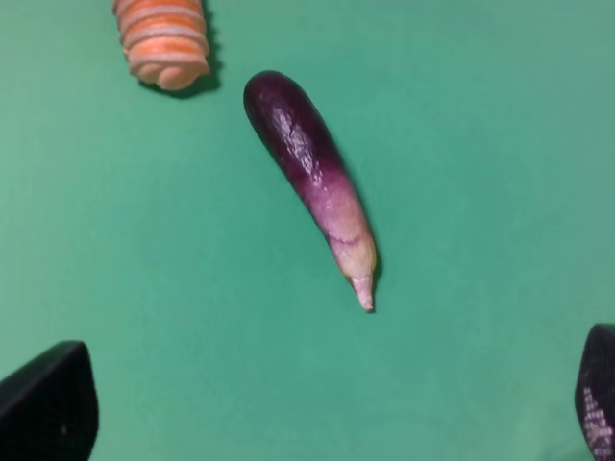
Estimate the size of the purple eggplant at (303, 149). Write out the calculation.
Real size ≈ 12.5 cm
Opposite edges: (258, 74), (374, 266)
Apparent size = √((374 − 258)² + (266 − 74)²) = 224 px
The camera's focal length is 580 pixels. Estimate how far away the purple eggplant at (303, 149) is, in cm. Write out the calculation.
Distance from the camera = focal length × real size / apparent size = 580 × 12.5 / 224 = 32.4 cm
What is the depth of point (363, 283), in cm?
31.0
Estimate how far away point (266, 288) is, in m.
0.316
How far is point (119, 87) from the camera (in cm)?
37.6
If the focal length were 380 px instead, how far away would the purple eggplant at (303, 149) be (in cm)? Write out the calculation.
Distance from the camera = focal length × real size / apparent size = 380 × 12.5 / 224 = 21.2 cm
